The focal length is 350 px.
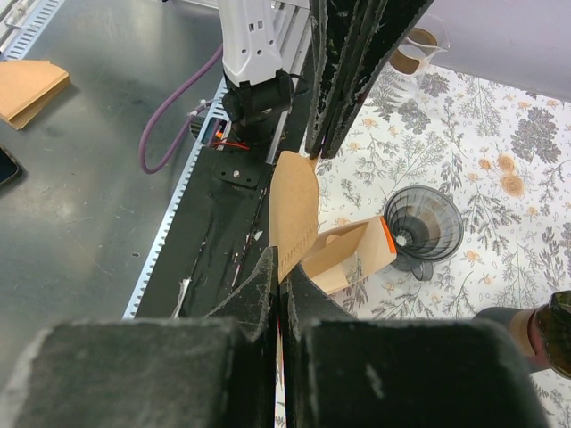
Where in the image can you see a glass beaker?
(415, 52)

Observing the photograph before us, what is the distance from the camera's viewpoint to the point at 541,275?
1.718ft

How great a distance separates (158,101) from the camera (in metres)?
0.586

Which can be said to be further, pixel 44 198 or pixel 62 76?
pixel 62 76

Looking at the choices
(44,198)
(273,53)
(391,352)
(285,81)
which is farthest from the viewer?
(44,198)

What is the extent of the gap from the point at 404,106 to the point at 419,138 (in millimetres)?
69

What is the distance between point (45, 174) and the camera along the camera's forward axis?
20.64 inches

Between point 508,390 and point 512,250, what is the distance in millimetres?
607

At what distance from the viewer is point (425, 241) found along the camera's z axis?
0.495 metres

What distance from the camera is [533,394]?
30 millimetres

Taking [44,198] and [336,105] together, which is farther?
[44,198]

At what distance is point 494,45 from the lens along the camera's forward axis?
2.165 ft

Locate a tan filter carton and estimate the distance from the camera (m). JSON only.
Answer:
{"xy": [352, 254], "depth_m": 0.507}

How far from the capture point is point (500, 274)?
52.0cm

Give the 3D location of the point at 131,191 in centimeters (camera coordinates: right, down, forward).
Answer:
(-22.9, -3.6, 52.4)

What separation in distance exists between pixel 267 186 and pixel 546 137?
1.674 ft

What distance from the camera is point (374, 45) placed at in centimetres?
9.8

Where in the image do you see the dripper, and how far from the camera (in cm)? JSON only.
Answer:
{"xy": [423, 221], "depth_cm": 50.1}

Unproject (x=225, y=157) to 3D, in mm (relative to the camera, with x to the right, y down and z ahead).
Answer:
(-92, -90, 546)

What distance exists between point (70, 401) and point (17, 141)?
26.09 inches
